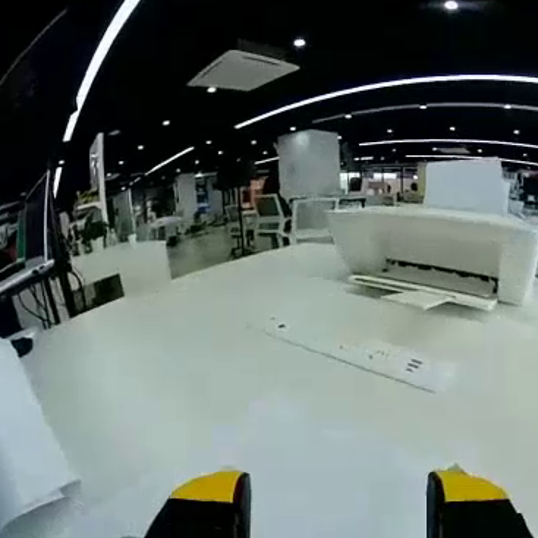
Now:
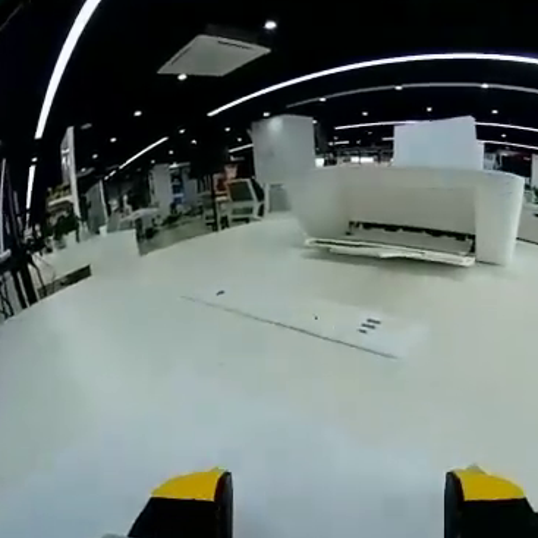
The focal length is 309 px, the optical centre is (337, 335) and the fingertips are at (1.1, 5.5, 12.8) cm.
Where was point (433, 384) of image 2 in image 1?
[462, 414]
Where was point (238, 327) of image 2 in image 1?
[286, 357]
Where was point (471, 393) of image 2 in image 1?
[490, 422]
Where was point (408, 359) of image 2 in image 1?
[442, 394]
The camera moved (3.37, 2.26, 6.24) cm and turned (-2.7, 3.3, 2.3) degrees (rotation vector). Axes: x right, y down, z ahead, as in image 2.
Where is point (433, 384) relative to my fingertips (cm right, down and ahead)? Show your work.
Match in image 1: (462, 414)
Lens distortion: too large to triangulate
Estimated depth ≈ 19.5 cm
Right of the camera ≈ 6.3 cm
Down from the camera ≈ 3.3 cm
From the fingertips = (right, down, depth) − fingertips = (6.3, 3.3, 19.5) − (1.1, 5.5, 12.8) = (5.2, -2.2, 6.7) cm
Between the fingers? no
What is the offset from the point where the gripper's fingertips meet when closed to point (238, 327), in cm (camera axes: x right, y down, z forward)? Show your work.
Match in image 1: (286, 357)
Lens distortion: too large to triangulate
Estimated depth ≈ 28.3 cm
Right of the camera ≈ -9.4 cm
Down from the camera ≈ -0.7 cm
From the fingertips = (right, down, depth) − fingertips = (-9.4, -0.7, 28.3) − (1.1, 5.5, 12.8) = (-10.5, -6.2, 15.5) cm
Between the fingers? no
